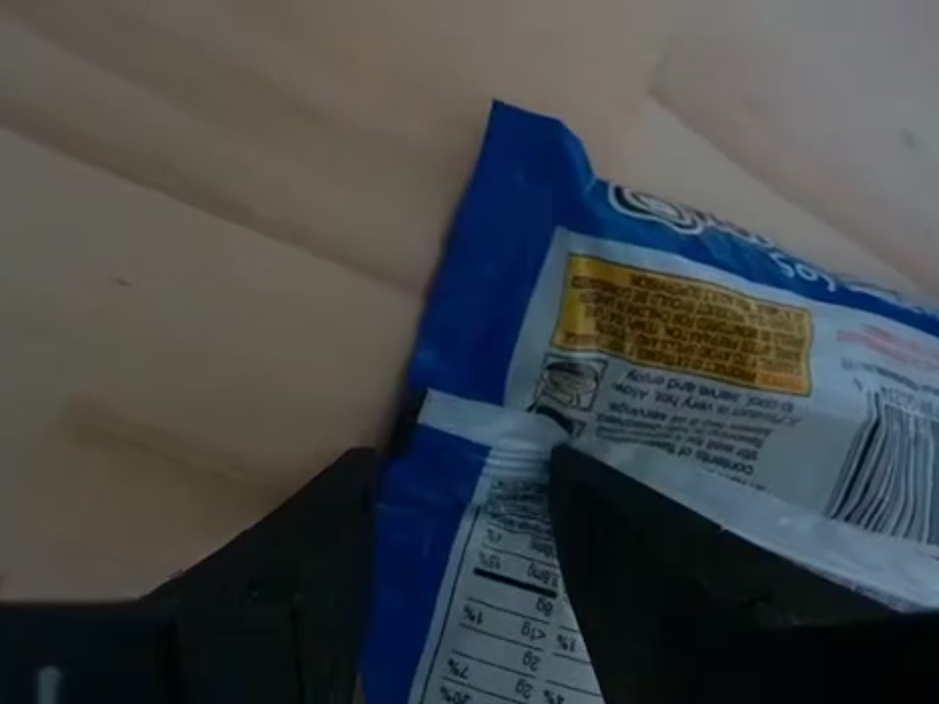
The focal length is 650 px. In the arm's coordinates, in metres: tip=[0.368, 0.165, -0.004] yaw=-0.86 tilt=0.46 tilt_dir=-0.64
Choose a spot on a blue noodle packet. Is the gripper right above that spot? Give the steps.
Blue noodle packet: at (709, 382)
Going straight down, the gripper lands at: (471, 480)
Error right in the image ≈ 0.036 m
Error up in the image ≈ 0.016 m
Image right, in the arm's axes = (cos(yaw), sin(yaw)) = (cos(-0.86), sin(-0.86)) = (0.652, -0.758)
Image up, in the arm's axes = (-sin(yaw), cos(yaw)) = (0.758, 0.652)
Move = error right · image right + error up · image up = 0.036 · (0.652, -0.758) + 0.016 · (0.758, 0.652) = (0.036, -0.017) m
Goal = tip + move = (0.368, 0.165) + (0.036, -0.017) = (0.404, 0.148) m
Distance to move = √(0.036² + (-0.017)²) = 0.040 m
Lined up (within 0.02 m)? 0.040 ≥ 0.02, so no
